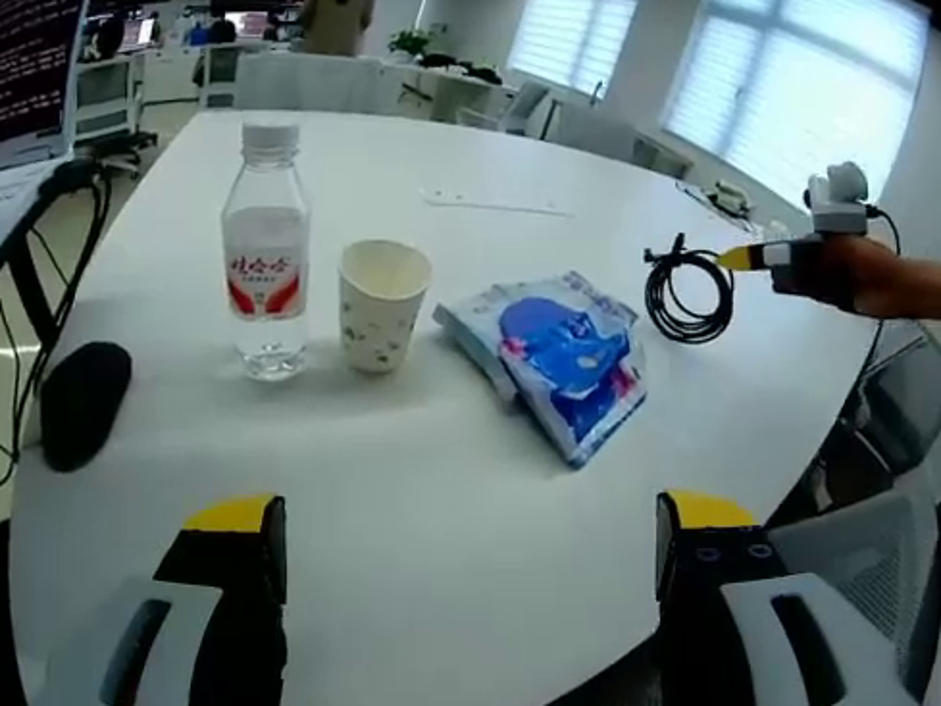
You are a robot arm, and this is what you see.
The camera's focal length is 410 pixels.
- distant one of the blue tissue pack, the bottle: blue tissue pack
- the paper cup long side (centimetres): 9.5
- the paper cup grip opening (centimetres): 5.1
